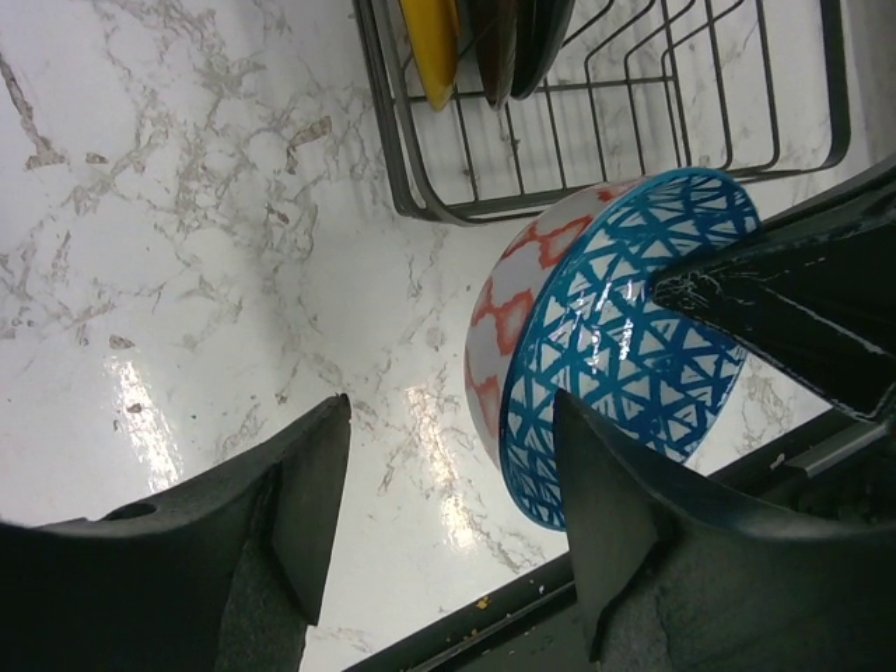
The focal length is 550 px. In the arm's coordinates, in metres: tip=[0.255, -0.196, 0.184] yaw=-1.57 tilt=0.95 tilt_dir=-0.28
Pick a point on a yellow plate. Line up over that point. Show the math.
Yellow plate: at (434, 27)
Where the gripper would land: (343, 376)
Error right in the image ~ 0.015 m
Error up in the image ~ 0.139 m
Image right, in the arm's axes = (cos(yaw), sin(yaw)) = (cos(-1.57), sin(-1.57)) = (0.001, -1.000)
Image up, in the arm's axes = (-sin(yaw), cos(yaw)) = (1.000, 0.001)
Move = error right * image right + error up * image up = 0.015 * (0.001, -1.000) + 0.139 * (1.000, 0.001) = (0.139, -0.015) m
Target = tip + move = (0.255, -0.196) + (0.139, -0.015) = (0.394, -0.211) m
Length of the move = sqrt(0.139**2 + (-0.015)**2) = 0.140 m
Lined up to begin with (within 0.02 m)? 0.140 >= 0.02, so no
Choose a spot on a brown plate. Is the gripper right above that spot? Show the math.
Brown plate: at (501, 49)
Where the gripper would land: (343, 376)
Error right in the image ~ 0.049 m
Error up in the image ~ 0.143 m
Image right, in the arm's axes = (cos(yaw), sin(yaw)) = (cos(-1.57), sin(-1.57)) = (0.001, -1.000)
Image up, in the arm's axes = (-sin(yaw), cos(yaw)) = (1.000, 0.001)
Move = error right * image right + error up * image up = 0.049 * (0.001, -1.000) + 0.143 * (1.000, 0.001) = (0.143, -0.049) m
Target = tip + move = (0.255, -0.196) + (0.143, -0.049) = (0.398, -0.245) m
Length of the move = sqrt(0.143**2 + (-0.049)**2) = 0.151 m
Lined up (within 0.02 m)? 0.151 >= 0.02, so no
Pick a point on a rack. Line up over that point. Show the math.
Rack: at (658, 84)
Where the gripper would land: (343, 376)
Error right in the image ~ 0.220 m
Error up in the image ~ 0.203 m
Image right, in the arm's axes = (cos(yaw), sin(yaw)) = (cos(-1.57), sin(-1.57)) = (0.001, -1.000)
Image up, in the arm's axes = (-sin(yaw), cos(yaw)) = (1.000, 0.001)
Move = error right * image right + error up * image up = 0.220 * (0.001, -1.000) + 0.203 * (1.000, 0.001) = (0.203, -0.220) m
Target = tip + move = (0.255, -0.196) + (0.203, -0.220) = (0.458, -0.416) m
Length of the move = sqrt(0.203**2 + (-0.220)**2) = 0.299 m
Lined up to begin with (within 0.02 m)? 0.299 >= 0.02, so no
